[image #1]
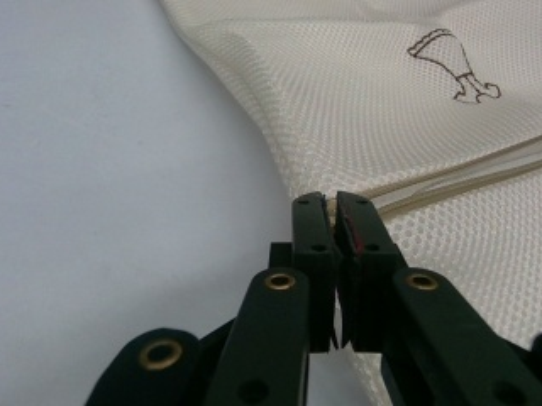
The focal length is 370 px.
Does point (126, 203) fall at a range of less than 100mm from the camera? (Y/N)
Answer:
N
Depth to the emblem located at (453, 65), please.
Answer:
approx. 278mm
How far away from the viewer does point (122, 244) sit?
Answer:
approx. 178mm
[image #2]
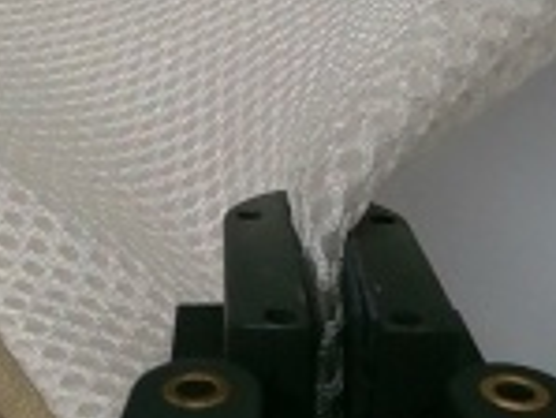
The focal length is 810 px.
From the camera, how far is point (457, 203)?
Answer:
approx. 167mm
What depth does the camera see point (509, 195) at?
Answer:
approx. 167mm
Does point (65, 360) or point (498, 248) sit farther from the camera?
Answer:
point (498, 248)
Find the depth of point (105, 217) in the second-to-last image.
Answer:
approx. 186mm
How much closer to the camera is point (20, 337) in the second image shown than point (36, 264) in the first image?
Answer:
76mm
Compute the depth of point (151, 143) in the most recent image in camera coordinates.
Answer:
approx. 147mm
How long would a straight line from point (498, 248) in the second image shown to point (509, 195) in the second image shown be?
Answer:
approx. 13mm
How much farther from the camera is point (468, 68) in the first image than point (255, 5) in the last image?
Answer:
111mm
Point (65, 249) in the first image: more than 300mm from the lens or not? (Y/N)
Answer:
N
